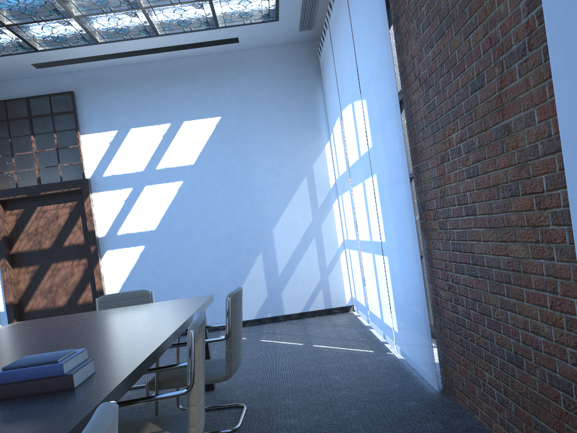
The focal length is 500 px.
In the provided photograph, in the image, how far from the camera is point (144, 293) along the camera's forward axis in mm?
4779

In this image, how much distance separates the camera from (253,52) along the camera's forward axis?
23.9 feet

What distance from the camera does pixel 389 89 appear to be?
3.65 metres

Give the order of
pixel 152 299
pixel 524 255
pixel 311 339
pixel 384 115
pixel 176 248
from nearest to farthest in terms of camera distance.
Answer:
1. pixel 524 255
2. pixel 384 115
3. pixel 152 299
4. pixel 311 339
5. pixel 176 248

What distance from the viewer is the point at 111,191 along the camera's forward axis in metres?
7.23

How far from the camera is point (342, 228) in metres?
7.20

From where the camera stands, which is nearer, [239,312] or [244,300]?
[239,312]

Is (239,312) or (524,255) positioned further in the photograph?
(239,312)

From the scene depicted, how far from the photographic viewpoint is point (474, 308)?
2.79 meters

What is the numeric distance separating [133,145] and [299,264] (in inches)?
116

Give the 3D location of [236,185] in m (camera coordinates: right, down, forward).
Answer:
(-0.76, -0.75, 7.27)

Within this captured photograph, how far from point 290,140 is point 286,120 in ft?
0.96

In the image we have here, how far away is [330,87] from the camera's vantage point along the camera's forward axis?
21.4 ft

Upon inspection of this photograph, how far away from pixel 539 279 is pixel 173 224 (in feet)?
19.3

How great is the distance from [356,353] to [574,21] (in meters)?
3.89

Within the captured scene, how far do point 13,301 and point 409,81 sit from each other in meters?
6.38

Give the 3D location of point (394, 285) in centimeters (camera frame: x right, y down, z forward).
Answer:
(93, 43, 439)

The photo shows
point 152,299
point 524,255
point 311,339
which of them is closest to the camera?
point 524,255

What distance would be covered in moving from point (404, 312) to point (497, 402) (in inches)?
59.8

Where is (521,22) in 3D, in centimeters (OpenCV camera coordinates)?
(89, -82, 191)

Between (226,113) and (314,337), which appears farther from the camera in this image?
(226,113)

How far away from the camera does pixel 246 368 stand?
16.2 feet

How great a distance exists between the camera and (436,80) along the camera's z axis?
9.48 feet
